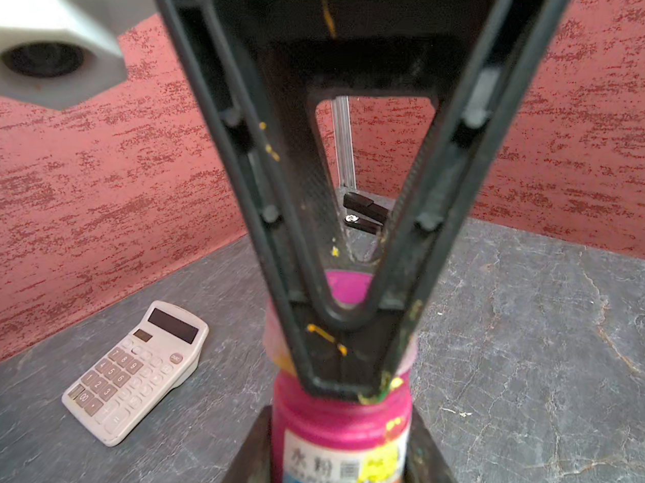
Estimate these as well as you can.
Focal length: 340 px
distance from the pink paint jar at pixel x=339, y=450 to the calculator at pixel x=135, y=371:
43.4 centimetres
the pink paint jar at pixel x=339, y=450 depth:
6.6 centimetres
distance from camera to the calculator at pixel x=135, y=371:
42.3 centimetres
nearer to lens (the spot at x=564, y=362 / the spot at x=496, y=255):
The spot at x=564, y=362
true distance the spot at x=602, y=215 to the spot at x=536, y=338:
31.6 centimetres
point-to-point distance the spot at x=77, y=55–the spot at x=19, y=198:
54.2 centimetres
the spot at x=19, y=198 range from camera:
49.9 centimetres
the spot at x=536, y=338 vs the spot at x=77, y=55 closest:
The spot at x=77, y=55
